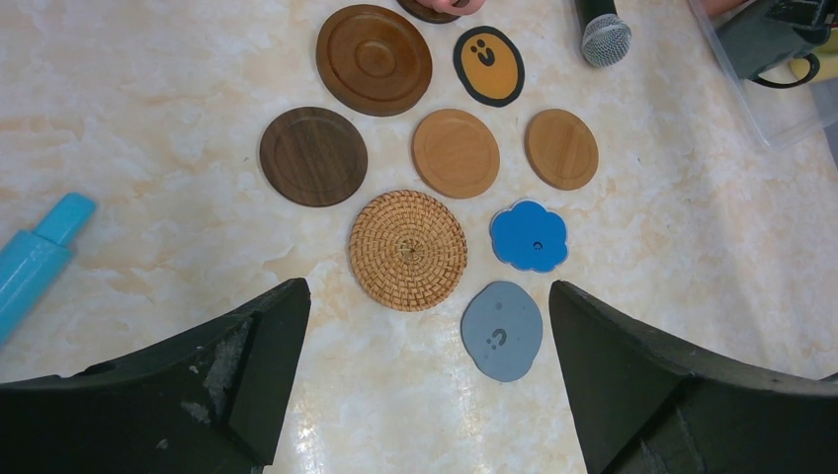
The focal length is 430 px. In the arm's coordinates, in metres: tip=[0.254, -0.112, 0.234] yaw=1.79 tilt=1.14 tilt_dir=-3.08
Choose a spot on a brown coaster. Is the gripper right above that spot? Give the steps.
Brown coaster: pixel (408, 252)
Spot straight below the gripper: (340, 323)
Gap right in the picture ≈ 0.055 m
Gap up in the picture ≈ 0.063 m
Picture right, in the arm's axes = (cos(yaw), sin(yaw)) = (cos(1.79), sin(1.79)) = (-0.217, 0.976)
Picture up, in the arm's axes = (-sin(yaw), cos(yaw)) = (-0.976, -0.217)
Move = gap right * picture right + gap up * picture up = 0.055 * (-0.217, 0.976) + 0.063 * (-0.976, -0.217) = (-0.073, 0.040) m
New position = tip + move = (0.254, -0.112) + (-0.073, 0.040) = (0.181, -0.072) m
Distance to move = sqrt((-0.073)^2 + 0.040^2) = 0.083 m
Lined up (within 0.02 m)? 0.083 >= 0.02, so no
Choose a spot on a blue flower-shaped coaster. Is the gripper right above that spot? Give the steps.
Blue flower-shaped coaster: pixel (528, 229)
Spot straight below the gripper: (340, 323)
Gap right in the picture ≈ 0.179 m
Gap up in the picture ≈ 0.094 m
Picture right, in the arm's axes = (cos(yaw), sin(yaw)) = (cos(1.79), sin(1.79)) = (-0.217, 0.976)
Picture up, in the arm's axes = (-sin(yaw), cos(yaw)) = (-0.976, -0.217)
Move = gap right * picture right + gap up * picture up = 0.179 * (-0.217, 0.976) + 0.094 * (-0.976, -0.217) = (-0.131, 0.154) m
New position = tip + move = (0.254, -0.112) + (-0.131, 0.154) = (0.123, 0.042) m
Distance to move = sqrt((-0.131)^2 + 0.154^2) = 0.202 m
Lined up (within 0.02 m)? 0.202 >= 0.02, so no
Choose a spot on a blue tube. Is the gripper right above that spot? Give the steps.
Blue tube: pixel (36, 256)
Spot straight below the gripper: (340, 323)
Gap right in the picture ≈ -0.199 m
Gap up in the picture ≈ 0.036 m
Picture right, in the arm's axes = (cos(yaw), sin(yaw)) = (cos(1.79), sin(1.79)) = (-0.217, 0.976)
Picture up, in the arm's axes = (-sin(yaw), cos(yaw)) = (-0.976, -0.217)
Move = gap right * picture right + gap up * picture up = -0.199 * (-0.217, 0.976) + 0.036 * (-0.976, -0.217) = (0.008, -0.202) m
New position = tip + move = (0.254, -0.112) + (0.008, -0.202) = (0.262, -0.314) m
Distance to move = sqrt(0.008^2 + (-0.202)^2) = 0.202 m
Lined up (within 0.02 m)? 0.202 >= 0.02, so no
